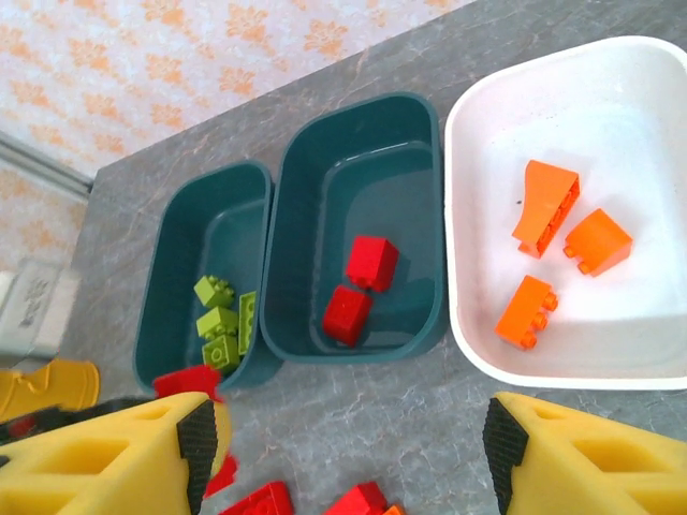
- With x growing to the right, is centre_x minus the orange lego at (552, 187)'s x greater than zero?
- no
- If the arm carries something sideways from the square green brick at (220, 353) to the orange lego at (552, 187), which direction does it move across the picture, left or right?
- right
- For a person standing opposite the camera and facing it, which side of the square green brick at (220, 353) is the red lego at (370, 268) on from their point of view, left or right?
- left
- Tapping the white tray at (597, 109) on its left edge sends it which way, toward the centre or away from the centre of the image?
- away from the centre
